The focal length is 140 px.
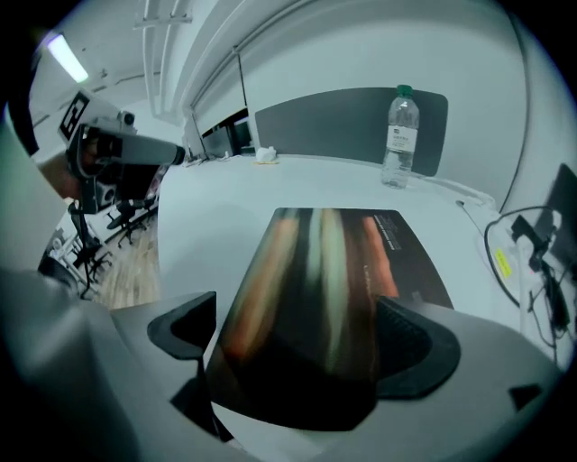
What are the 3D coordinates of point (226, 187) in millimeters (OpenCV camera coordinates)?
(-192, -129, 380)

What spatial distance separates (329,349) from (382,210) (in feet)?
0.673

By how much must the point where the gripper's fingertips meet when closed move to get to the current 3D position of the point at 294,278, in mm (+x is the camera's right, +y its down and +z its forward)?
(11, -7, 19)

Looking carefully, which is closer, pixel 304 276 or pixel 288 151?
pixel 304 276

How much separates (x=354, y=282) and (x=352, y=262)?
0.024 metres

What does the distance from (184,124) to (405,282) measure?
3.371 meters

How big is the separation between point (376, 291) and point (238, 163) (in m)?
0.809

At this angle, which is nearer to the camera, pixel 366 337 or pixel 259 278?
pixel 366 337

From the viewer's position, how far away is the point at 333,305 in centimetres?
10.0

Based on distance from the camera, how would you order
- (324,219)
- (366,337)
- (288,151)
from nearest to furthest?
(366,337), (324,219), (288,151)

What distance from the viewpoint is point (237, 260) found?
155 millimetres

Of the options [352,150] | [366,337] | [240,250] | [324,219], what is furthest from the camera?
[352,150]

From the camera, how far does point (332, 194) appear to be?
25.7cm

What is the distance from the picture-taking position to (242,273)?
0.455 ft

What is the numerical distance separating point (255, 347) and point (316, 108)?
2.077ft

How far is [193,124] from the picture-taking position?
84.4cm

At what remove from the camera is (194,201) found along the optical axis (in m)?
0.336

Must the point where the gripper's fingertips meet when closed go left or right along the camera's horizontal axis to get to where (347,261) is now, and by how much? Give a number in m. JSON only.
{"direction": "right", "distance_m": 0.066}

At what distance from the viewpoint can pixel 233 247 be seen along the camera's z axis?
172mm

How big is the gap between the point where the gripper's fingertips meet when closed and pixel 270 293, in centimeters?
1.4

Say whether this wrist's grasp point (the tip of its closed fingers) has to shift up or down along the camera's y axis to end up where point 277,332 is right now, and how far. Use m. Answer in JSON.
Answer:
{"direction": "down", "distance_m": 0.025}

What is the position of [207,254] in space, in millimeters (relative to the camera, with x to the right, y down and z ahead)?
(-112, 33, 168)

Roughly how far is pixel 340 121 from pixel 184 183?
0.752 meters

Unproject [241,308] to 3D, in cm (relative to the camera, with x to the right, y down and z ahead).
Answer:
(-4.3, 6.9, 10.6)

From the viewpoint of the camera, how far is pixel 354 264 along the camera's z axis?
12.7 centimetres

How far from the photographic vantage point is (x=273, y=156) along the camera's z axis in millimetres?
617

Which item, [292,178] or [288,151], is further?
[288,151]
